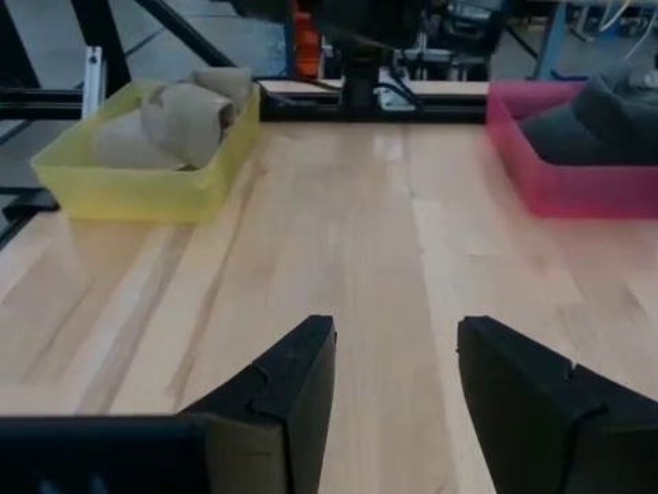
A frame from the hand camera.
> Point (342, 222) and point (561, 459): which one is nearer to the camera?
point (561, 459)
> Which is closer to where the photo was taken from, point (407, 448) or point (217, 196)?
point (407, 448)
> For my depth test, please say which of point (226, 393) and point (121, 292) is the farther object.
point (121, 292)
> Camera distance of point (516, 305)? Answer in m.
about 0.381 m
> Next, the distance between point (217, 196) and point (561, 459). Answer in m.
about 0.459 m
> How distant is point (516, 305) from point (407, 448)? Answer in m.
about 0.168 m
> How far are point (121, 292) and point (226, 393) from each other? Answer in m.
about 0.384 m
